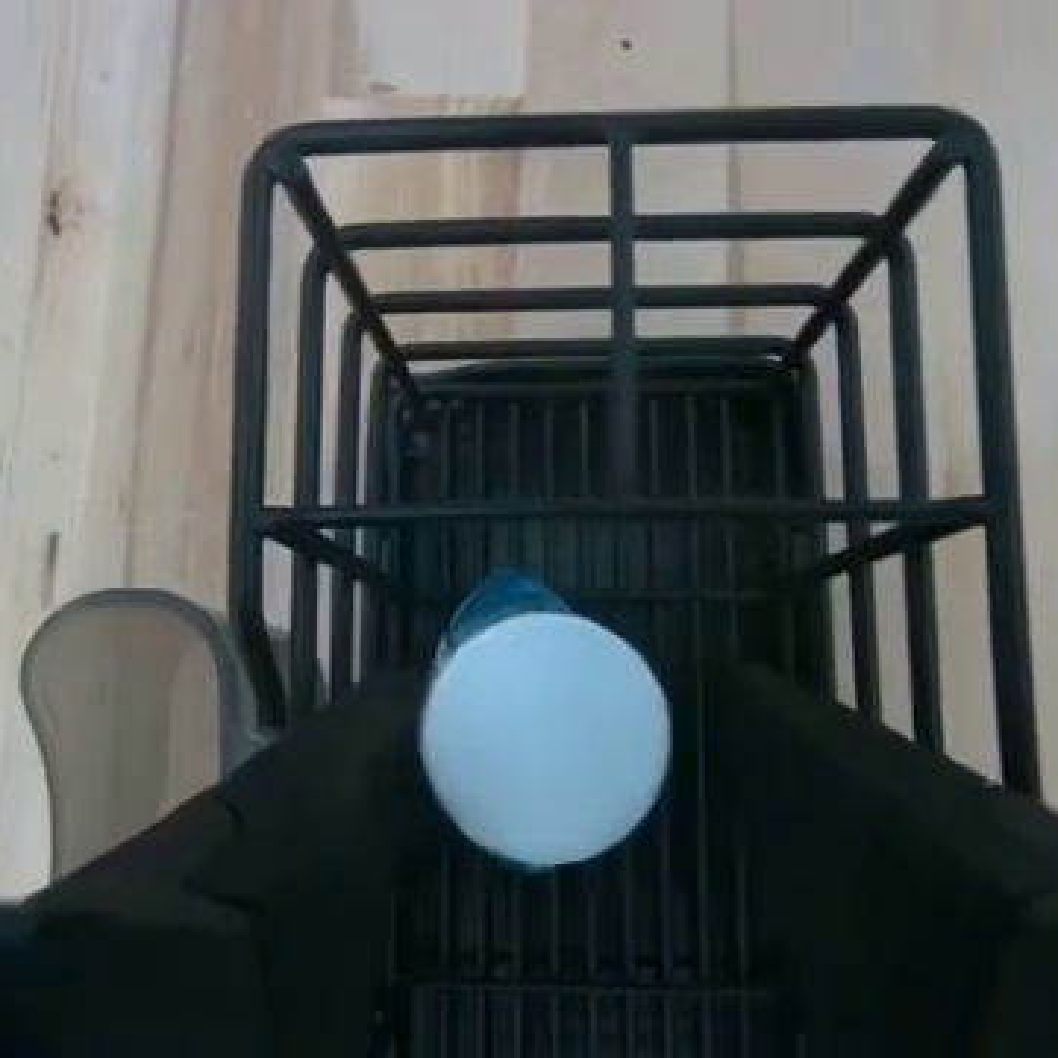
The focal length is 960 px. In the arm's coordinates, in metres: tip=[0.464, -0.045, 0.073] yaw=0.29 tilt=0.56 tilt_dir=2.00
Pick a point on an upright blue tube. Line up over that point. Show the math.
Upright blue tube: pixel (545, 730)
Spot straight below the gripper: (579, 704)
Gap right in the image ≈ -0.003 m
Gap up in the image ≈ -0.003 m
Image right, in the arm's axes = (cos(yaw), sin(yaw)) = (cos(0.29), sin(0.29)) = (0.958, 0.286)
Image up, in the arm's axes = (-sin(yaw), cos(yaw)) = (-0.286, 0.958)
Move = gap right × image right + gap up × image up = -0.003 × (0.958, 0.286) + (-0.003) × (-0.286, 0.958) = (-0.002, -0.004) m
Target = tip + move = (0.464, -0.045) + (-0.002, -0.004) = (0.462, -0.049) m
Distance to move = √((-0.002)² + (-0.004)²) = 0.004 m
Lined up to begin with (within 0.02 m)? 0.004 < 0.02, so yes
